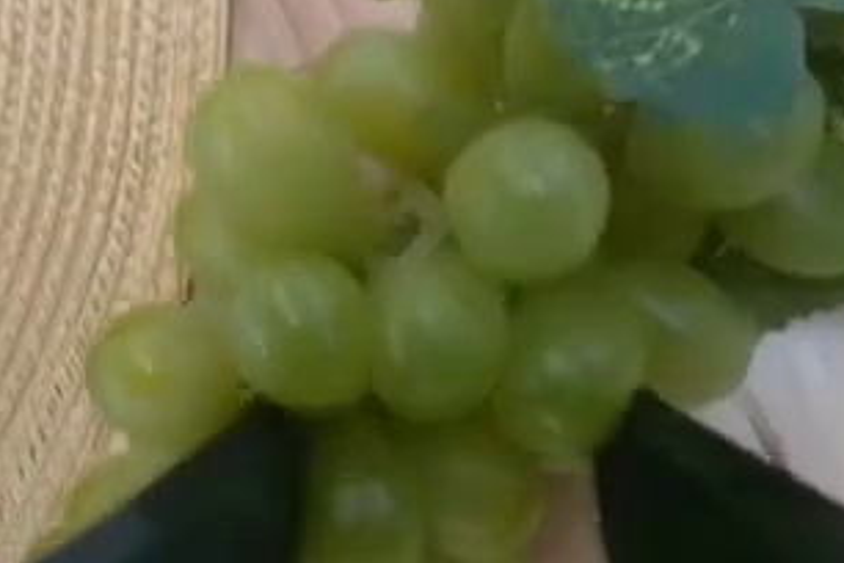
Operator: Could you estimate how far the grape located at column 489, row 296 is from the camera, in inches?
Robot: 3.8 inches
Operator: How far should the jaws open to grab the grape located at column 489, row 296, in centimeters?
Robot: 1.4 centimeters
